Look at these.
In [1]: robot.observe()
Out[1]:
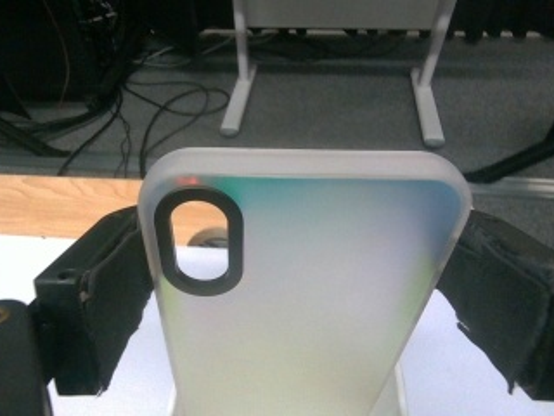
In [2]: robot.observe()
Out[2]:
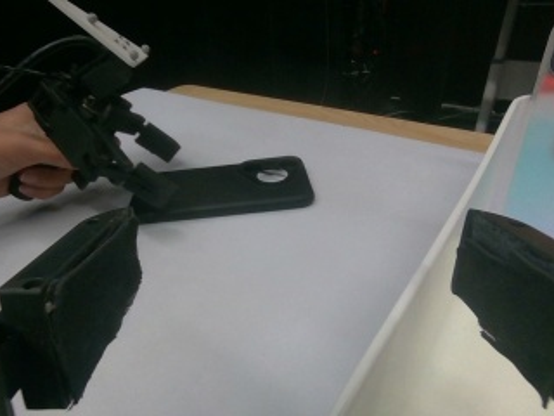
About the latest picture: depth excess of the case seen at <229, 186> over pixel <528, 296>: 11in
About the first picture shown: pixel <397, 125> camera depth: 57in
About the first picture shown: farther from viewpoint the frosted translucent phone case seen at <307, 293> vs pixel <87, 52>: Pixel <87, 52>
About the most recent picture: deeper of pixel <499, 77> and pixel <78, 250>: Pixel <499, 77>
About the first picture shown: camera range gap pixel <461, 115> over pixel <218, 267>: 47in
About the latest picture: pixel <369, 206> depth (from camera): 13in
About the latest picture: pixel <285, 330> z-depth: 9in
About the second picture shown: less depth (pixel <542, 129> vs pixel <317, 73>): Pixel <542, 129>
